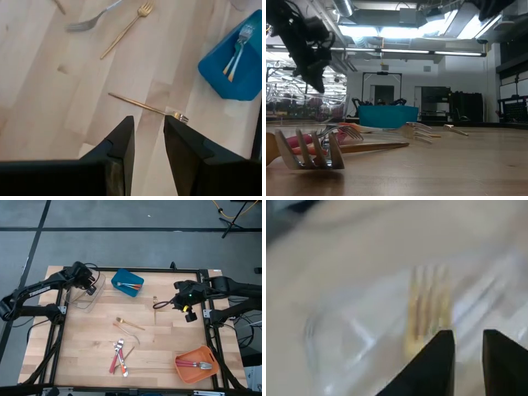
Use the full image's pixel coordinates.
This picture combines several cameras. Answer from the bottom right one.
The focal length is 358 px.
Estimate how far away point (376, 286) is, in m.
0.225
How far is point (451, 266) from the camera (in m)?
0.225
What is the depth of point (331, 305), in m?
0.224
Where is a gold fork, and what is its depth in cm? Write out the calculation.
Position in the image: (428, 306)
Edge pixels: (407, 312), (451, 314)
Apparent size = √((451 − 407)² + (314 − 312)²) = 44 px
True size ≈ 2.7 cm
Distance = focal length × true size / apparent size = 358 × 2.7 / 44 = 22.0 cm
